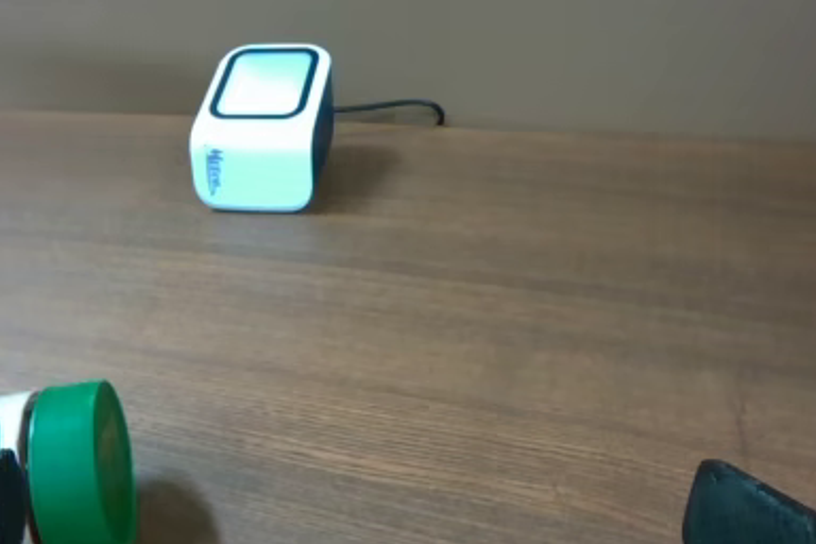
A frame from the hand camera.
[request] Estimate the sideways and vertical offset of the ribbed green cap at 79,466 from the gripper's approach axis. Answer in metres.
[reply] 0.095 metres left, then 0.098 metres down
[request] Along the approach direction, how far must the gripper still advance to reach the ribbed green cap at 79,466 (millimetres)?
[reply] approx. 110 millimetres
